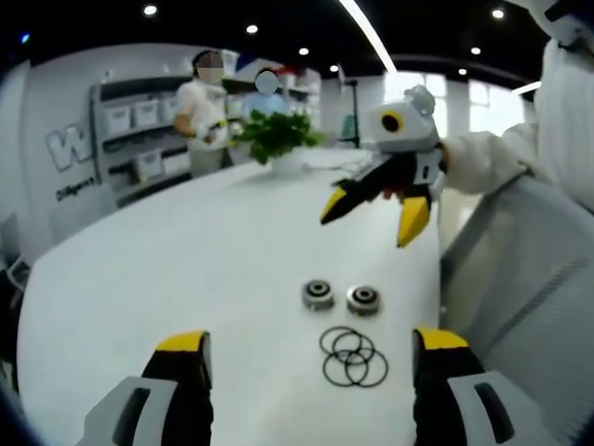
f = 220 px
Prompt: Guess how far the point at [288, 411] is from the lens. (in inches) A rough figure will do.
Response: 5 inches

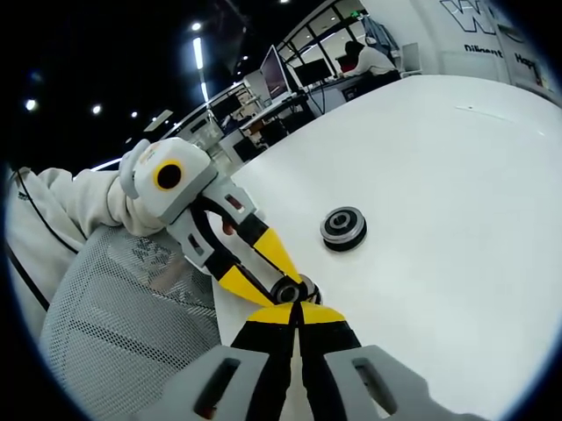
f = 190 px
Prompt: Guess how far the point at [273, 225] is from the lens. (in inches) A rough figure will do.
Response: 10 inches

